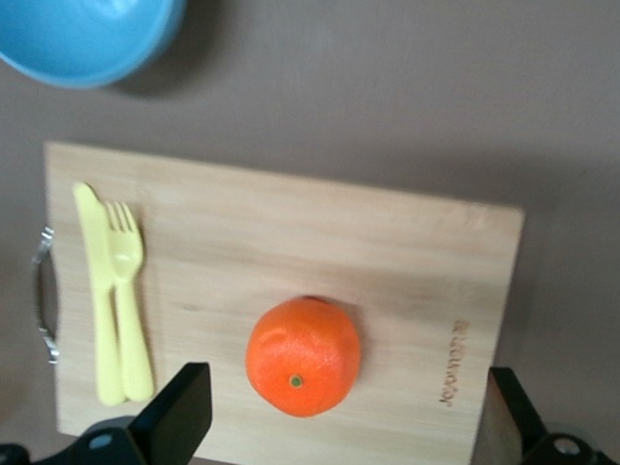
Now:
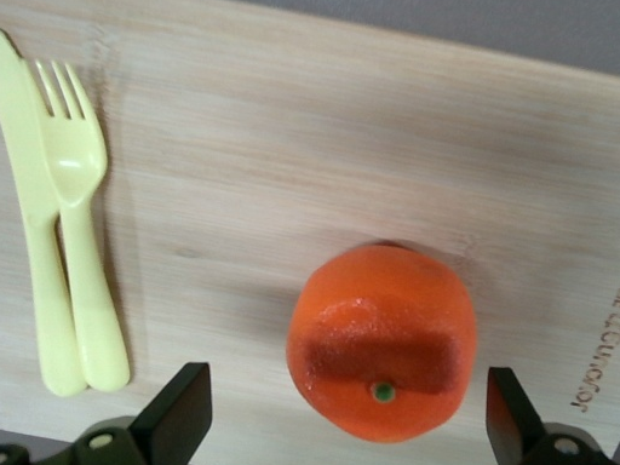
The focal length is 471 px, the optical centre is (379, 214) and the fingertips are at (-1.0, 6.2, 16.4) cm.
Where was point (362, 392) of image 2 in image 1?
[284, 382]
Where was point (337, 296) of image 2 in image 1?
[270, 327]
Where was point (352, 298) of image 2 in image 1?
[278, 328]
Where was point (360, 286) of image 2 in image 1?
[282, 321]
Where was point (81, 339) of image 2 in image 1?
[124, 367]
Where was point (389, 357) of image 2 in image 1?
[298, 361]
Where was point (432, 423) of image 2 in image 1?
[329, 403]
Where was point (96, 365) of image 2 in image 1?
[132, 384]
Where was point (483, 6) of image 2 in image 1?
[355, 160]
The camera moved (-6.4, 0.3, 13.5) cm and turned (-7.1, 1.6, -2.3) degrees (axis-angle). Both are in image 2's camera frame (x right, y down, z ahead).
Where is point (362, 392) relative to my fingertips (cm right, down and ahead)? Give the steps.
Same point in image 1: (284, 382)
Lens distortion: small
With the camera's turn undone = (284, 382) rotated by (7.1, -1.6, 2.3) degrees = (268, 315)
Parallax in x = 268 - 362 = -94 px
Pixels from centre = 268 - 379 = -111 px
Depth = (focal length × move right - pixels from centre × move ahead) / parallax = (471 × (-6.4) - (-111) × 13.5) / (-94) = (-3014.4 - (-1498.5)) / (-94) = -1515.9 / (-94) = 16.1 cm
Right of the camera = (x - centre x) × depth / focal length = (362 - 379) × 16.1 / 471 = -0.6 cm
Down from the camera = (y - centre y) × depth / focal length = (392 - 214) × 16.1 / 471 = 6.1 cm
Offset = (right, down, depth) - fingertips = (-0.6, 6.1, 16.1) - (-1.0, 6.2, 16.4) = (0.4, -0.1, -0.3) cm
Would closing now pinch that exact spot? yes
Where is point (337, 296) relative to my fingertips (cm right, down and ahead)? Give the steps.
Same point in image 1: (270, 327)
Lens distortion: small
With the camera's turn undone = (270, 327) rotated by (7.1, -1.6, 2.3) degrees = (255, 263)
Parallax in x = 255 - 337 = -82 px
Pixels from centre = 255 - 379 = -124 px
Depth = (focal length × move right - pixels from centre × move ahead) / parallax = (471 × (-6.4) - (-124) × 13.5) / (-82) = (-3014.4 - (-1674)) / (-82) = -1340.4 / (-82) = 16.3 cm
Right of the camera = (x - centre x) × depth / focal length = (337 - 379) × 16.3 / 471 = -1.5 cm
Down from the camera = (y - centre y) × depth / focal length = (296 - 214) × 16.3 / 471 = 2.8 cm
Offset = (right, down, depth) - fingertips = (-1.5, 2.8, 16.3) - (-1.0, 6.2, 16.4) = (-0.5, -3.4, -0.1) cm
Would closing now pinch that exact spot? no
